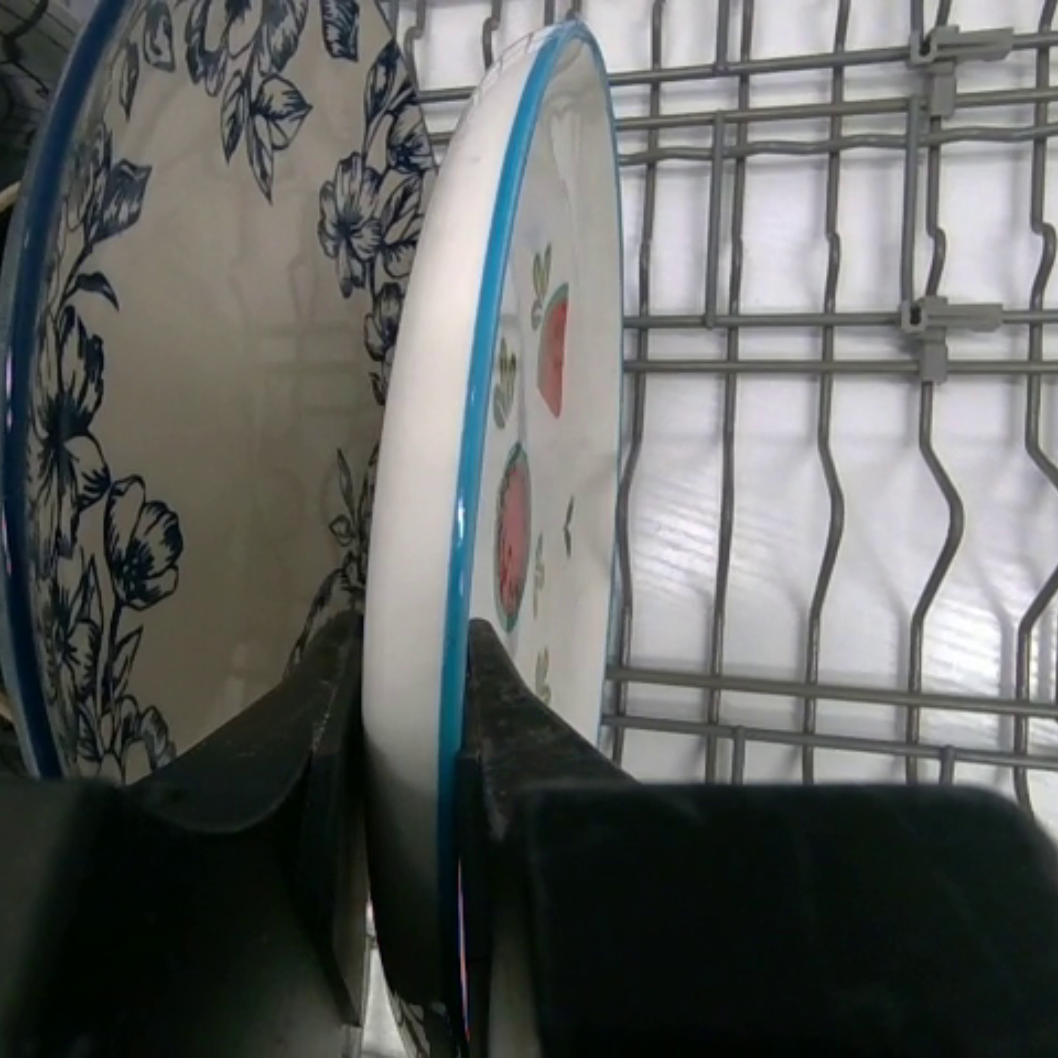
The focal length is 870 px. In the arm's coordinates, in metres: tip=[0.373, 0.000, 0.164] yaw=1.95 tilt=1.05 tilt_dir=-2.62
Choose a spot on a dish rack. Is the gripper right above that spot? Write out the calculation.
Dish rack: pixel (884, 483)
Where the gripper would land: (541, 650)
Offset right in the image ≈ 0.108 m
Offset up in the image ≈ 0.050 m
Image right, in the arm's axes = (cos(yaw), sin(yaw)) = (cos(1.95), sin(1.95)) = (-0.370, 0.929)
Image up, in the arm's axes = (-sin(yaw), cos(yaw)) = (-0.929, -0.370)
Move = offset right · image right + offset up · image up = 0.108 · (-0.370, 0.929) + 0.050 · (-0.929, -0.370) = (-0.086, 0.082) m
New position = tip + move = (0.373, 0.000) + (-0.086, 0.082) = (0.287, 0.082) m
Length of the move = √((-0.086)² + 0.082²) = 0.119 m
Lined up (within 0.02 m)? 0.119 ≥ 0.02, so no
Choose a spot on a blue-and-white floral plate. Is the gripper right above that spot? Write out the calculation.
Blue-and-white floral plate: pixel (223, 188)
Where the gripper would land: (541, 650)
Offset right in the image ≈ -0.036 m
Offset up in the image ≈ 0.084 m
Image right, in the arm's axes = (cos(yaw), sin(yaw)) = (cos(1.95), sin(1.95)) = (-0.370, 0.929)
Image up, in the arm's axes = (-sin(yaw), cos(yaw)) = (-0.929, -0.370)
Move = offset right · image right + offset up · image up = -0.036 · (-0.370, 0.929) + 0.084 · (-0.929, -0.370) = (-0.065, -0.065) m
New position = tip + move = (0.373, 0.000) + (-0.065, -0.065) = (0.308, -0.065) m
Length of the move = √((-0.065)² + (-0.065)²) = 0.092 m
Lined up (within 0.02 m)? 0.092 ≥ 0.02, so no
